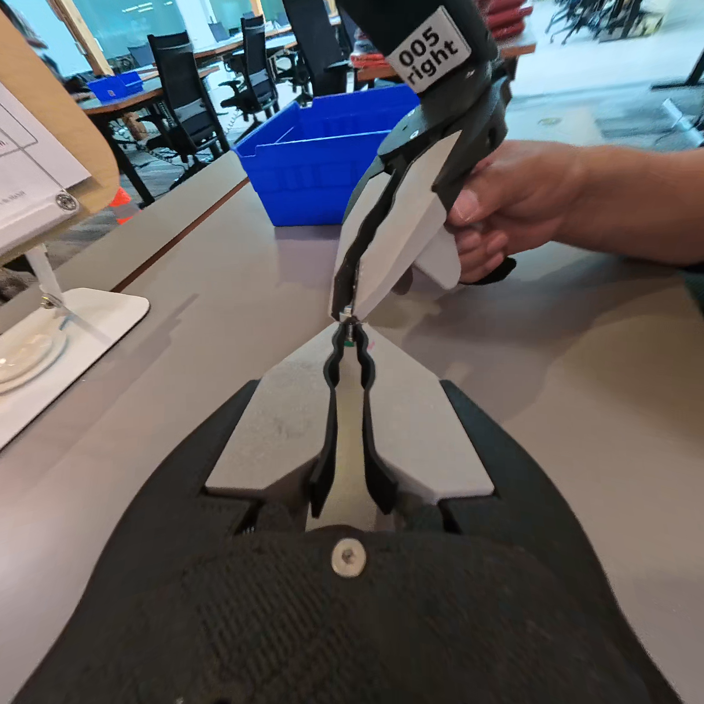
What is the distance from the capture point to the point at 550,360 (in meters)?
0.22

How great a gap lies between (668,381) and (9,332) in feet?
2.08

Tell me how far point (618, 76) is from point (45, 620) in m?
5.08

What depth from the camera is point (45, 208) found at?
0.22 m

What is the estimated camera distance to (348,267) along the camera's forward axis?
15.2 cm

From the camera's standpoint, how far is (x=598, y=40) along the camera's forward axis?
4.11 meters

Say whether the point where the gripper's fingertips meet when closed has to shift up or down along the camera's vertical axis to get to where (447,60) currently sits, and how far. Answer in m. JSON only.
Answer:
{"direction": "up", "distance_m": 0.150}

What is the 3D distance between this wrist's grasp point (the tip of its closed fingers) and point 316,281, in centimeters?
18.9

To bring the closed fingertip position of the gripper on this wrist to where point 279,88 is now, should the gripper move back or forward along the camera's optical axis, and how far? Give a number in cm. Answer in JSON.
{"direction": "forward", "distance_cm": 424.5}

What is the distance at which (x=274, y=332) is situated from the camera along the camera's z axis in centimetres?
28.4

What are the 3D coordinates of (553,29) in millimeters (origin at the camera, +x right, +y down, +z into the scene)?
(3148, -5024, 4607)

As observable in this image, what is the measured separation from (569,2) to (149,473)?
7562mm

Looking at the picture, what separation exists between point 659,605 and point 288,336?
0.28m

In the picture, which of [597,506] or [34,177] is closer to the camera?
[597,506]

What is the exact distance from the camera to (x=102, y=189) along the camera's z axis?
0.873 feet

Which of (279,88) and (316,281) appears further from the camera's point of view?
(279,88)

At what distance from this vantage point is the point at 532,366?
0.22 m

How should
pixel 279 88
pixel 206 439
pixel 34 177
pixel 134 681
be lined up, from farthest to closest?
1. pixel 279 88
2. pixel 34 177
3. pixel 206 439
4. pixel 134 681

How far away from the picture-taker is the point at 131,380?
10.76 inches

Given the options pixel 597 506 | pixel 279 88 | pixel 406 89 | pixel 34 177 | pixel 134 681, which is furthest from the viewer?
pixel 279 88

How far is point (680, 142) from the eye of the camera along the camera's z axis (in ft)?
6.55

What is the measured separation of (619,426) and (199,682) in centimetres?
23.1

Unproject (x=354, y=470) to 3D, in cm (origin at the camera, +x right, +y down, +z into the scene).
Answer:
(0.1, 7.6, 18.9)

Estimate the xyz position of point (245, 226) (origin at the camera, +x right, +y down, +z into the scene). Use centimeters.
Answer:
(-15.9, -18.7, 44.2)

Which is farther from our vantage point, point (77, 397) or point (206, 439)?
point (77, 397)

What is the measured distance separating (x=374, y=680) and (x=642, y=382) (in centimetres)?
24.7

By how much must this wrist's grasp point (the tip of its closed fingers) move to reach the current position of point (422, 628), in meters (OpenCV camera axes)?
(0.011, 0.054, -0.110)
